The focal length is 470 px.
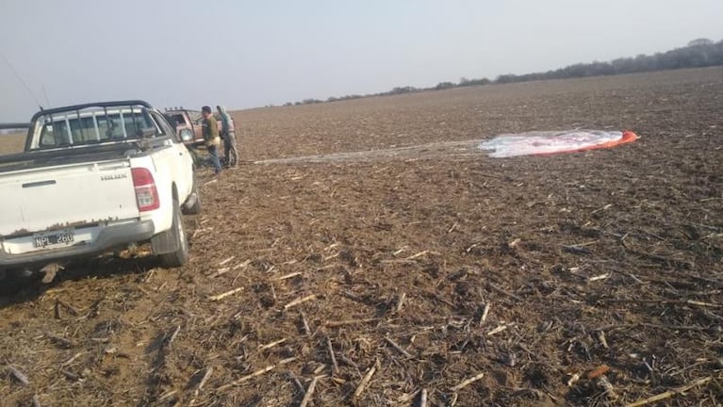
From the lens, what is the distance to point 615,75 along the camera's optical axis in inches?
2800

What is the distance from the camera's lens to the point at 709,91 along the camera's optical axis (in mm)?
24734

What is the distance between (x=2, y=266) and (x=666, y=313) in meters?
5.82

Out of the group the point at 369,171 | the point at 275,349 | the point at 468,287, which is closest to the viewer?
the point at 275,349

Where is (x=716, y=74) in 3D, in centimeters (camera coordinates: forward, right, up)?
(4197, 3206, 1161)

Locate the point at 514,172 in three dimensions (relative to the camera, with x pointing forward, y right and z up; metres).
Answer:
(9.45, 3.10, 0.62)

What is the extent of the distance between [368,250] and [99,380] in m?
3.14

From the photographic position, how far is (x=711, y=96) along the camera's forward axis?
72.0ft

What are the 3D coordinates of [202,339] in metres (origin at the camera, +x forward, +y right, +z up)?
(3.90, -1.34, -1.14)

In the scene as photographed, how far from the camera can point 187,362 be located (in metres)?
3.58

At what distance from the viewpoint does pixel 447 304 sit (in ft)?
13.7

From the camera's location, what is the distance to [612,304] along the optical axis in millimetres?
3949

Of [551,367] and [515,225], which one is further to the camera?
[515,225]

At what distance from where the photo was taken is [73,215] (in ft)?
14.6

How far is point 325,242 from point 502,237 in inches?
89.0

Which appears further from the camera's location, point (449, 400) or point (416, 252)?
point (416, 252)

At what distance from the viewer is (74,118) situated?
689 cm

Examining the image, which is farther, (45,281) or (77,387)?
(45,281)

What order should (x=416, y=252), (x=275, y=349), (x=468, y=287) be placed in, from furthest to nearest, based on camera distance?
1. (x=416, y=252)
2. (x=468, y=287)
3. (x=275, y=349)

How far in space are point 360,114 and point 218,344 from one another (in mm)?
39000

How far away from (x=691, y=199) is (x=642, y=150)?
4425mm

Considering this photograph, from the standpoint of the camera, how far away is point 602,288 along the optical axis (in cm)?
423

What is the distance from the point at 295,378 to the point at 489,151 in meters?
10.5
